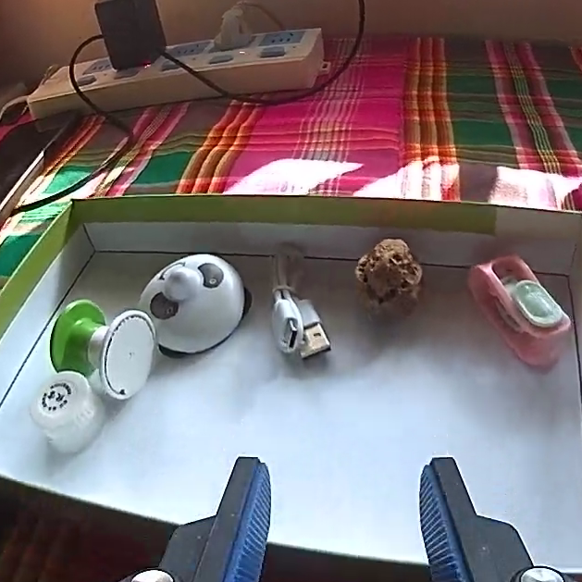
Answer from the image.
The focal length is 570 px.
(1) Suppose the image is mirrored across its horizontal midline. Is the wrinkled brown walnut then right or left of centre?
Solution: right
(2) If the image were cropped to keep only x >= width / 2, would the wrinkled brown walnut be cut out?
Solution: no
